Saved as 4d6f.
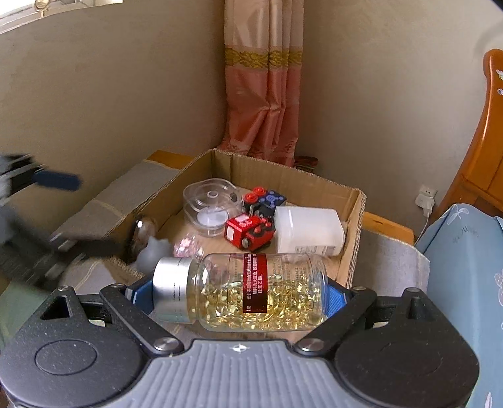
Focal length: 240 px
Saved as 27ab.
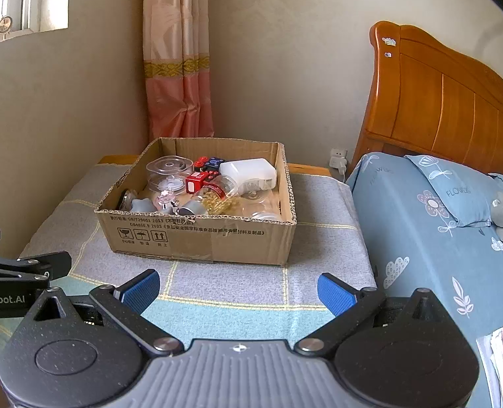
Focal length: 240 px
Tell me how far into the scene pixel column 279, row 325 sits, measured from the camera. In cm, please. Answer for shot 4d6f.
Approx. 10 centimetres.
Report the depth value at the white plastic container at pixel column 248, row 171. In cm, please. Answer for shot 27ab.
Approx. 41 centimetres.
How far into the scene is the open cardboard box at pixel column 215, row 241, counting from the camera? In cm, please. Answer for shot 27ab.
Approx. 29 centimetres.
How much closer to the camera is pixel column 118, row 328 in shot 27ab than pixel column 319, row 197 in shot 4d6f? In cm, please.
31 centimetres.
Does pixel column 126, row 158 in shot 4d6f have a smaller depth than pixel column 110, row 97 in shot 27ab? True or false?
True.
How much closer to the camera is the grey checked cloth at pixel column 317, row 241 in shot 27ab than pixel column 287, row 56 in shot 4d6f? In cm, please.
26 centimetres.
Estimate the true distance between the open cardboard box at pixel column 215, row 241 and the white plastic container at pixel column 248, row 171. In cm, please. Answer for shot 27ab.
Approx. 16 centimetres.
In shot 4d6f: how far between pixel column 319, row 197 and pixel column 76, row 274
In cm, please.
Approx. 38 centimetres.
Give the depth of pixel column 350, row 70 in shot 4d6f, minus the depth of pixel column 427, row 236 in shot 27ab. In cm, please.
23 centimetres.
